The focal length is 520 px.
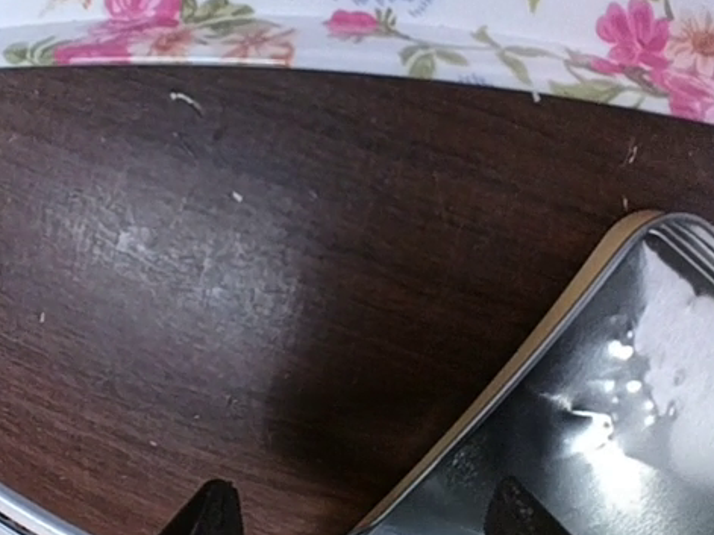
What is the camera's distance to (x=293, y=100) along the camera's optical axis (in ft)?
0.31

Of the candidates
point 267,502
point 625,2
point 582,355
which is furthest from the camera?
point 267,502

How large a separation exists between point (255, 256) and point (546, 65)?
6.5 cm

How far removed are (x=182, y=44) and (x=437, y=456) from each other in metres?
0.10

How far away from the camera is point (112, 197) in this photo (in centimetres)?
10.3

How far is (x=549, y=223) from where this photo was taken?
94 mm

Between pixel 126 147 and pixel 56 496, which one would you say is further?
pixel 56 496

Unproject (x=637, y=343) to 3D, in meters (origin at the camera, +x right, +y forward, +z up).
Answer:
(0.059, 0.097, -0.017)

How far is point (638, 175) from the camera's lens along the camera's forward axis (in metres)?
0.09

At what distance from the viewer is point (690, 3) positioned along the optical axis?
76mm

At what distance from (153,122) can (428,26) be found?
0.189 feet

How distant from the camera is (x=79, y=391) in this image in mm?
118

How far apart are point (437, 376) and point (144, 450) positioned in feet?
0.25

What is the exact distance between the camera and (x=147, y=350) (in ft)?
0.37

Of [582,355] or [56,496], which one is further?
[56,496]

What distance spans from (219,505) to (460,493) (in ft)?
0.17

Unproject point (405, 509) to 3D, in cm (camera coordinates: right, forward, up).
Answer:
(1.1, 11.0, -5.6)

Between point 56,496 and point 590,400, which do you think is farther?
point 56,496

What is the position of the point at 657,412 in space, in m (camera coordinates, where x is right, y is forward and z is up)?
(0.066, 0.098, -0.033)

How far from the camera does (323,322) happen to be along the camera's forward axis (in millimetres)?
104

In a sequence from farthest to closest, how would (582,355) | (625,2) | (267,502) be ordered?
1. (267,502)
2. (582,355)
3. (625,2)

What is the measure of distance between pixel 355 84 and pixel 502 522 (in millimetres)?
86

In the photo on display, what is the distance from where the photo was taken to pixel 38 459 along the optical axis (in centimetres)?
12.8
